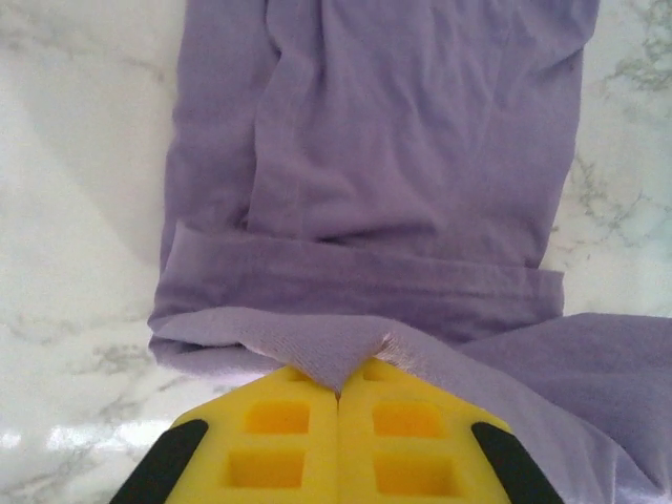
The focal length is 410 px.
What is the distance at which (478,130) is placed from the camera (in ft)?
0.845

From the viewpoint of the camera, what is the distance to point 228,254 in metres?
0.200

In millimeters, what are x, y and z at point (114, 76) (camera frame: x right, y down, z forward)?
(-101, -80, 186)

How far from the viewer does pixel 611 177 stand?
0.322 metres

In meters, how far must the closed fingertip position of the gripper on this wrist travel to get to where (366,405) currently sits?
0.026

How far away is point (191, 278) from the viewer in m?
0.193

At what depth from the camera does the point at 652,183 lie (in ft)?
1.125

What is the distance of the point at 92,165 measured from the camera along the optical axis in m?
0.187

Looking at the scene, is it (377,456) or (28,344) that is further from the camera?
(28,344)

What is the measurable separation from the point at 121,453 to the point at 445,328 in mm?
190

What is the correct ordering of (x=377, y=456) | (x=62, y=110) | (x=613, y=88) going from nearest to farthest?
1. (x=377, y=456)
2. (x=62, y=110)
3. (x=613, y=88)

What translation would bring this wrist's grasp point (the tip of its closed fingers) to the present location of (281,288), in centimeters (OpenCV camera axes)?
(-2.8, -1.0, 11.7)

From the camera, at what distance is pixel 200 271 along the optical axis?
195 millimetres

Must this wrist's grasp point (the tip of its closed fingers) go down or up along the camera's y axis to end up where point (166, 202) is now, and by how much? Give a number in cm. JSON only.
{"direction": "up", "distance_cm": 5.3}

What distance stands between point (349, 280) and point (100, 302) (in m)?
0.124

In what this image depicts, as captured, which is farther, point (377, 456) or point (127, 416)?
point (127, 416)

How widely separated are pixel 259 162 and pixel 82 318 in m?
0.113

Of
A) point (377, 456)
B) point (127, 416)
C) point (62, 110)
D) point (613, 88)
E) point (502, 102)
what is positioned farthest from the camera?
point (613, 88)

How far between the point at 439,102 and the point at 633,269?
0.239 meters

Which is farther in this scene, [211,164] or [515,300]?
[515,300]

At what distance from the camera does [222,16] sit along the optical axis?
0.659 ft

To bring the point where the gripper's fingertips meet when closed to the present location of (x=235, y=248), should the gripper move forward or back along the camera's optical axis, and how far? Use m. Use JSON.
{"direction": "forward", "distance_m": 0.106}

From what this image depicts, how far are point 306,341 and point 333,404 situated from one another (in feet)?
0.067

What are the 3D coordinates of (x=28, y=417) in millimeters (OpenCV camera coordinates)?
(-141, 77, 188)

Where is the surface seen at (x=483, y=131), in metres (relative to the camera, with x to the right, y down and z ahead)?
(0.094, -0.075, 0.259)

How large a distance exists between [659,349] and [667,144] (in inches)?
8.80

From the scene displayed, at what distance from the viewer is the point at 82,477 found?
199mm
